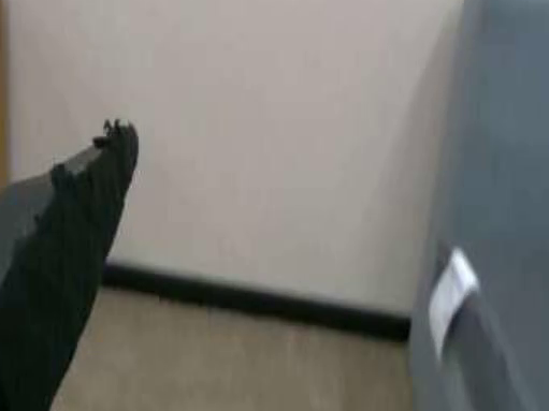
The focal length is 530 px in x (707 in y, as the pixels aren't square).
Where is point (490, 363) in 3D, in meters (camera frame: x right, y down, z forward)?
(0.224, 0.122, 0.538)

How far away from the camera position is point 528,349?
0.523 m

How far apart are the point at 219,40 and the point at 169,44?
0.312 feet

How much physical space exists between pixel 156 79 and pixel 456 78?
1.807ft

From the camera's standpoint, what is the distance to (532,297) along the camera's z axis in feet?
2.027

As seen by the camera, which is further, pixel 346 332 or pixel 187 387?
pixel 346 332

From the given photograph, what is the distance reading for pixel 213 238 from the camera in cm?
107.0

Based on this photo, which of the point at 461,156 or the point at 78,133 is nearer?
the point at 461,156

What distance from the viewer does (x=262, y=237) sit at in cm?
106.2

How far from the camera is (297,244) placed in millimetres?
1058

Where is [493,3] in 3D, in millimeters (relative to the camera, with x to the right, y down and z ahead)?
(337, -233, 765)

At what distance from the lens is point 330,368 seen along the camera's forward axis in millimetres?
1005

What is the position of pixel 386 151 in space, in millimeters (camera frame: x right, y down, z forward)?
(216, -79, 993)

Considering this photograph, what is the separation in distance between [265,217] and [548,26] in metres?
0.568

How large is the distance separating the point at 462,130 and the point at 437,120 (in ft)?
0.506

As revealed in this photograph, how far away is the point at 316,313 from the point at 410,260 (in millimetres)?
210

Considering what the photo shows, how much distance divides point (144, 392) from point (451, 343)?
516mm

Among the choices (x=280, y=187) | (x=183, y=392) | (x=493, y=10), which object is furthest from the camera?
(x=280, y=187)

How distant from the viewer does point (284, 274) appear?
3.536 ft

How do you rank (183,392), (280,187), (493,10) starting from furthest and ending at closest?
(280,187), (183,392), (493,10)

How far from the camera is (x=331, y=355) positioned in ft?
3.384

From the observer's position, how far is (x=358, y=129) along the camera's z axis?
986 millimetres

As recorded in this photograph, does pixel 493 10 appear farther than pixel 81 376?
No
